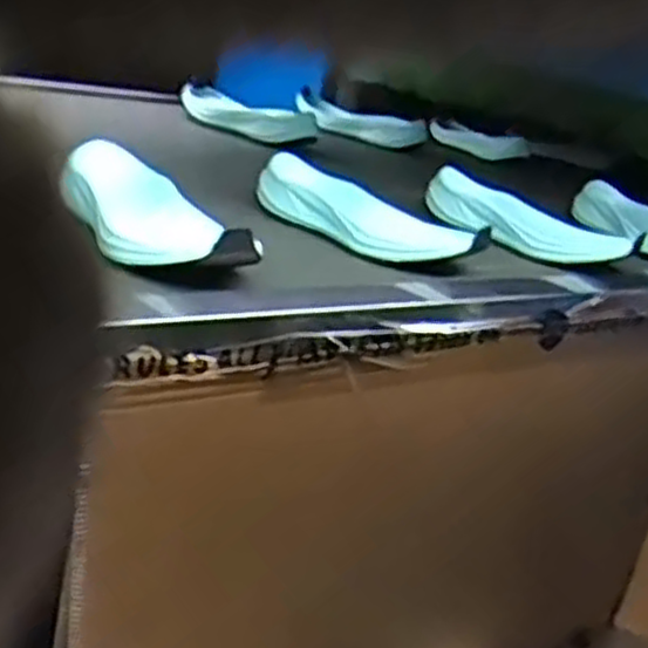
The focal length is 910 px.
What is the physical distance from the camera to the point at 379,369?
1.977ft

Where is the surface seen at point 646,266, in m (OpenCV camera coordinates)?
(0.314, -0.055, 0.892)

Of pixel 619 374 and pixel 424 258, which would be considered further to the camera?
pixel 619 374

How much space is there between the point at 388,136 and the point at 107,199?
666 millimetres

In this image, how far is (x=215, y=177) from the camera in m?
0.875

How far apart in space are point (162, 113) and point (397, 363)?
0.656 metres

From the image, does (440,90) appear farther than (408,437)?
Yes

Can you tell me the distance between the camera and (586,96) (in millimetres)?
1126

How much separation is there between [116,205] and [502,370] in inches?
13.34

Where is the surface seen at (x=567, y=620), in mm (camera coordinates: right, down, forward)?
(265, 322, 962)

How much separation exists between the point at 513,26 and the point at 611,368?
514 mm

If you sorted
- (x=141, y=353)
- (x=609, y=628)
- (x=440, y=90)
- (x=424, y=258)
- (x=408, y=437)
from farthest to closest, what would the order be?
(x=440, y=90) → (x=609, y=628) → (x=408, y=437) → (x=424, y=258) → (x=141, y=353)

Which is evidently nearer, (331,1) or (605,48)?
(605,48)

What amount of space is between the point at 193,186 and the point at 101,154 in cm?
19.3

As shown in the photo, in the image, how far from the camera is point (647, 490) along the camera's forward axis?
920 mm

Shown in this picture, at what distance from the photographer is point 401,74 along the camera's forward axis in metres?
1.366

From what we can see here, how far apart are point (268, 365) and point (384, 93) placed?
3.128 feet

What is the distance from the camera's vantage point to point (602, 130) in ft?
3.849

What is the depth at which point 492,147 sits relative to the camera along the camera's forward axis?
1.361 metres

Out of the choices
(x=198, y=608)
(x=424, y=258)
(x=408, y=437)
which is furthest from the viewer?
(x=408, y=437)

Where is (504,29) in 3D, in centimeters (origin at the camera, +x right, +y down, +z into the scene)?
(22.1, -35.8, 114.3)

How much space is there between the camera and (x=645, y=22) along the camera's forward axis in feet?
3.057

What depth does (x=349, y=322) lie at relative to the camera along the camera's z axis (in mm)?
572
